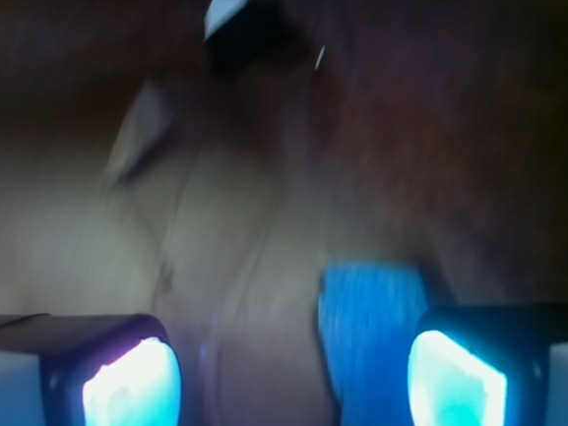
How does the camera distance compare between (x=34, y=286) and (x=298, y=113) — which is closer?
(x=34, y=286)

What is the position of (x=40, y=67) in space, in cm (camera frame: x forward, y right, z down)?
(9.9, -7.9, -4.8)

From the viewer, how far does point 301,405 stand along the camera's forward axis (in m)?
0.087

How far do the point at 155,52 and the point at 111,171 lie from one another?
44 mm

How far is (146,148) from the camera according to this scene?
103mm

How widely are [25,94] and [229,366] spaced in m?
0.105

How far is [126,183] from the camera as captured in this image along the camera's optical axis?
99 millimetres

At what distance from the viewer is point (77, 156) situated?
9.7 centimetres

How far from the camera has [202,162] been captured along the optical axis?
10.7 centimetres

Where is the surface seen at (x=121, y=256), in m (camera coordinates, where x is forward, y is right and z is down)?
(0.092, -0.047, 0.012)

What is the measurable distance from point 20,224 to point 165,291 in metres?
0.045

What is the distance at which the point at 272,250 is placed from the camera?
0.340 feet

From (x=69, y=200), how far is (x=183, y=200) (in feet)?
0.108

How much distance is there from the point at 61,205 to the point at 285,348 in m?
0.077

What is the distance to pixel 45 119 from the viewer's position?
0.317 ft

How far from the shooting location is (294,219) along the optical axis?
0.107 m

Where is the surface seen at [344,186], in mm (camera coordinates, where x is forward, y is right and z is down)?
(110, 20, -9)

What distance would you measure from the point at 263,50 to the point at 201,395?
0.112 meters

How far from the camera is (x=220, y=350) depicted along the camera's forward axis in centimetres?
9.1
